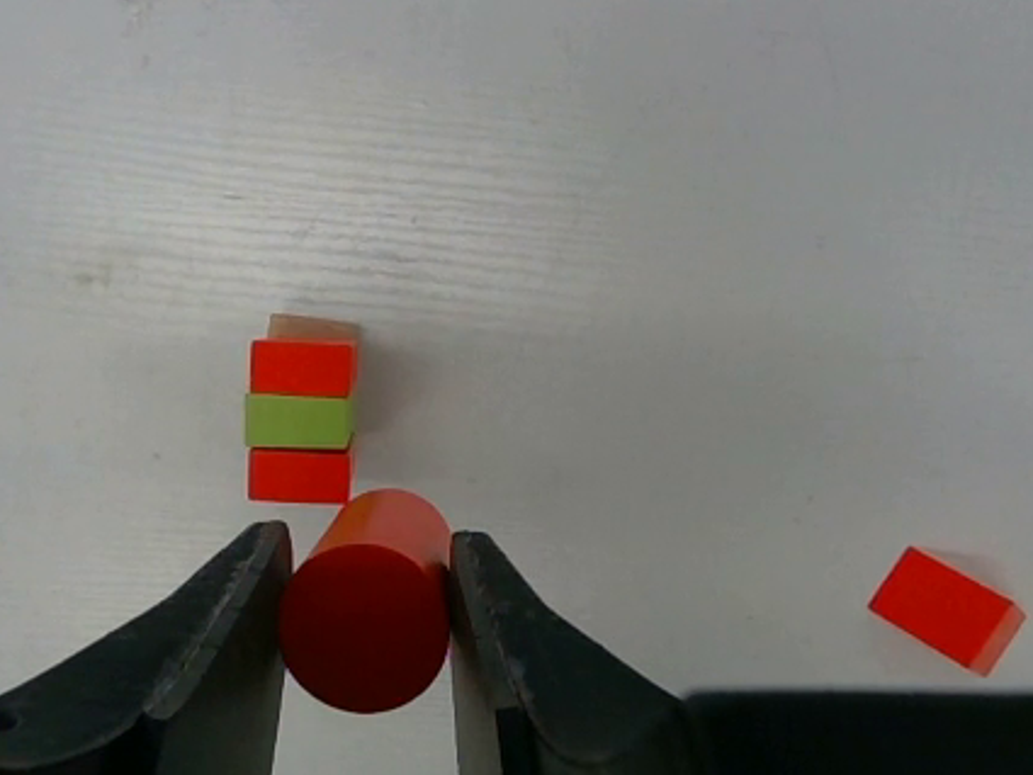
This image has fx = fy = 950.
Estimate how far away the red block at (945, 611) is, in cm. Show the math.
True span ≈ 2.4 cm
Edges: (928, 642), (966, 577)
Span in the image = √((966 − 928)² + (642 − 577)²) = 75 px
Depth = focal length × true span / span in the image = 950 × 2.4 / 75 = 30.4 cm
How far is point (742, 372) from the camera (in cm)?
30.2
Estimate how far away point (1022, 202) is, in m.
0.29
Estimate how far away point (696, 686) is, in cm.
31.7
